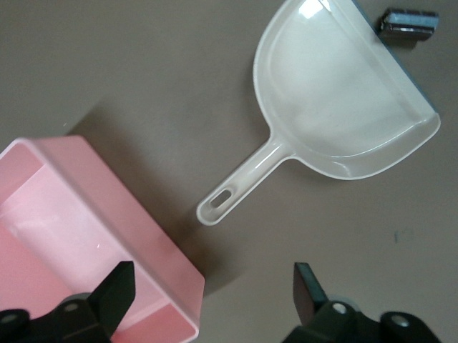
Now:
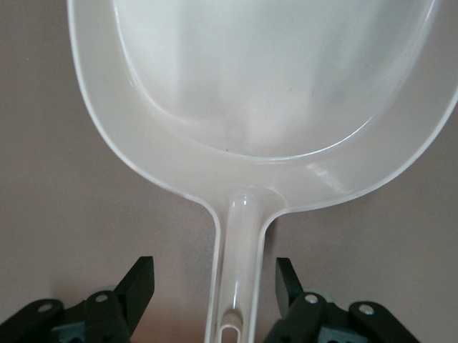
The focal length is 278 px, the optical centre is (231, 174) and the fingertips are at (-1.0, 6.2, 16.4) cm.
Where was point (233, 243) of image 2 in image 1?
[266, 154]
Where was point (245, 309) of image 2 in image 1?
[240, 190]
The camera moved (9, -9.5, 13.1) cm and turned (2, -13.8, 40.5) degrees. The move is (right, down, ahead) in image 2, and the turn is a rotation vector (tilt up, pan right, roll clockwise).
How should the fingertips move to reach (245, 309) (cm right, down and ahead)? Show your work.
Match in image 1: (240, 190)
Lens distortion: small
Without the rotation = (240, 190) rotated by (-2, 13.8, -40.5) degrees = (315, 166)
Parallax in y = 166 - 309 = -143 px
Pixels from centre = 166 - 174 = -8 px
Depth = (focal length * move down - pixels from centre * move ahead) / parallax = (278 * (-9.5) - (-8) * 13.1) / (-143) = (-2641 - (-104.8)) / (-143) = -2536.2 / (-143) = 17.7 cm
Right of the camera = (x - centre x) * depth / focal length = (245 - 231) * 17.7 / 278 = 0.9 cm
Down from the camera = (y - centre y) * depth / focal length = (309 - 174) * 17.7 / 278 = 8.6 cm
From the fingertips = (right, down, depth) - fingertips = (0.9, 8.6, 17.7) - (-1.0, 6.2, 16.4) = (1.9, 2.4, 1.3) cm
Between the fingers? no
